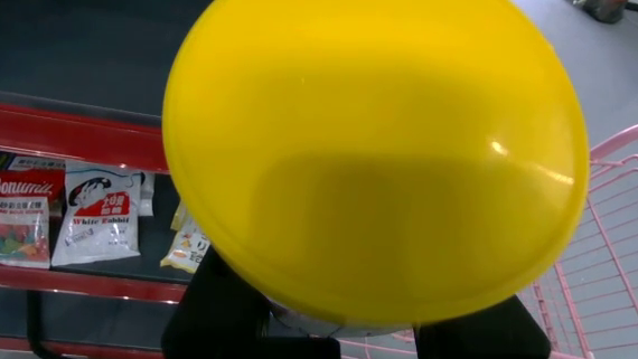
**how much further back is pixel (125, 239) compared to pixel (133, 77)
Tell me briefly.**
By about 31.0 cm.

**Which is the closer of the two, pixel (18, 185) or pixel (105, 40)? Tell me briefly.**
I'd say pixel (105, 40).

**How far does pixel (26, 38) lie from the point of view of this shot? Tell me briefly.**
The depth is 31.2 cm.

